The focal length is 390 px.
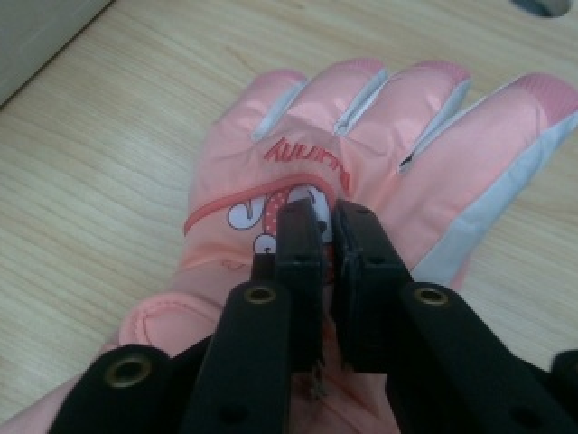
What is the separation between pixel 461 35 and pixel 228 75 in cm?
15.8

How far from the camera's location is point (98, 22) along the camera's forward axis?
0.237 meters

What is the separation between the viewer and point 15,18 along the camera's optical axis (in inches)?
7.36

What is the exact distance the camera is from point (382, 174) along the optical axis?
0.444 feet

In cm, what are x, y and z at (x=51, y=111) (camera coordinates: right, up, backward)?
(-12.8, 5.7, -20.8)

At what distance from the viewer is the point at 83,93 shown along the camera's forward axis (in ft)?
0.705

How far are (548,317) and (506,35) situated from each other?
18.9cm

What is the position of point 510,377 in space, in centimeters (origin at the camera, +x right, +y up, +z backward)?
(3.0, -2.2, -5.3)

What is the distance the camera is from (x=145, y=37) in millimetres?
236

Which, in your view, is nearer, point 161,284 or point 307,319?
point 307,319

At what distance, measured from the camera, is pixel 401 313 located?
0.072 meters

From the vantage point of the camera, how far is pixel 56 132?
0.666ft

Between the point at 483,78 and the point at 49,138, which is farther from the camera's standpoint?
the point at 483,78

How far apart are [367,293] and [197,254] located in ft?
0.259

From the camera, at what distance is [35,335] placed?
6.40 inches

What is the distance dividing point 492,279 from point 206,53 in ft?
0.658

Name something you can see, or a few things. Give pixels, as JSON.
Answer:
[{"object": "pink glove", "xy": [371, 154]}]

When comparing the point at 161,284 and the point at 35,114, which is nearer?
the point at 161,284
